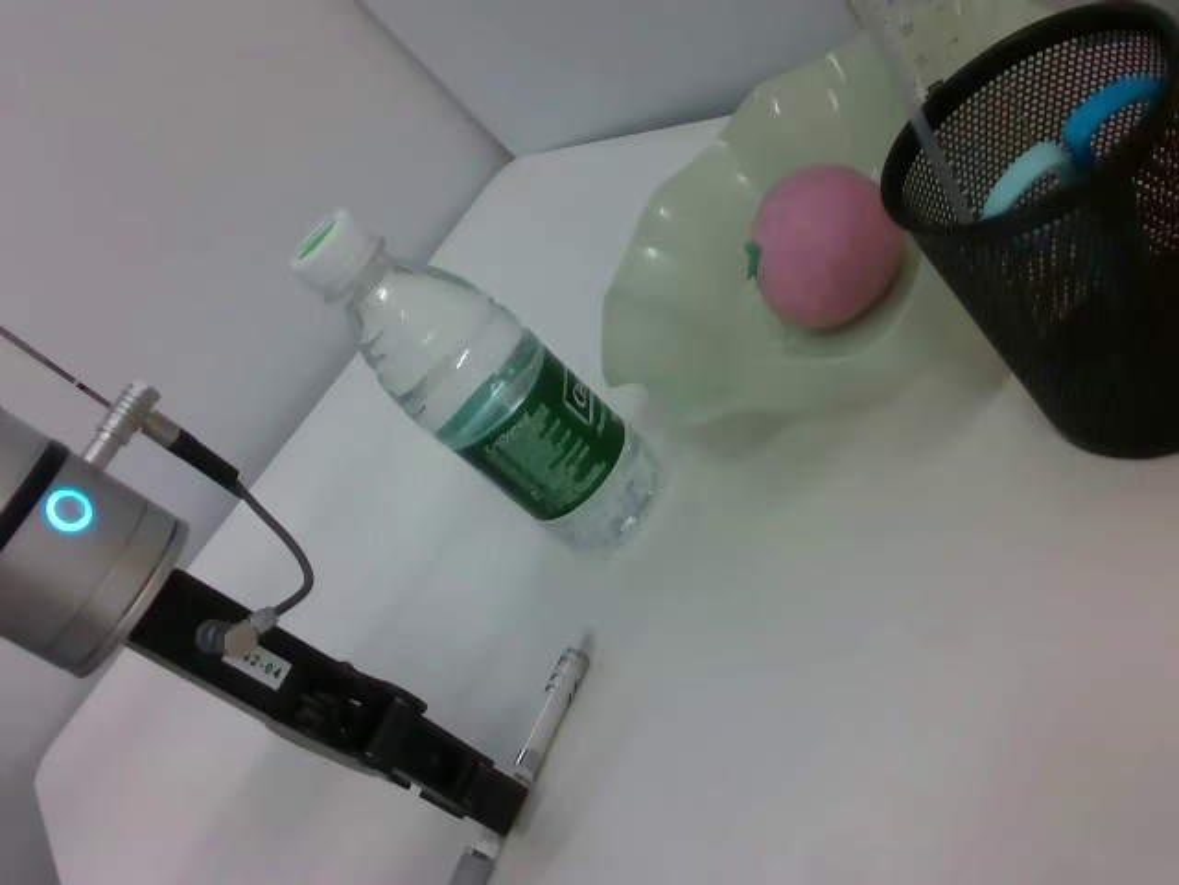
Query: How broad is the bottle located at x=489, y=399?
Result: 6 cm.
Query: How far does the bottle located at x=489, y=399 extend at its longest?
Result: 18 cm.
